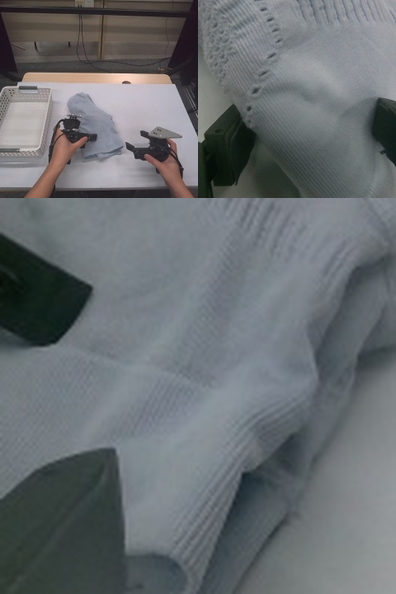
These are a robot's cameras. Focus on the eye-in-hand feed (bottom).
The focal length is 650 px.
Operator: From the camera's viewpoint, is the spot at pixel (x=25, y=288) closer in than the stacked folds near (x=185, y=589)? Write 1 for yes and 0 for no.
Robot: 0
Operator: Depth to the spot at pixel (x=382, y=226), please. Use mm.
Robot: 188 mm
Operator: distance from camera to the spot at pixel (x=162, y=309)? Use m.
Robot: 0.197 m
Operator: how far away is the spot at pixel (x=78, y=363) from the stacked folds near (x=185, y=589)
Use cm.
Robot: 8.5 cm
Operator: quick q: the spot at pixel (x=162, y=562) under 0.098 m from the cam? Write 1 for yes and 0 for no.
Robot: 0
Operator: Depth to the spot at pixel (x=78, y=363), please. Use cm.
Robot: 19.4 cm
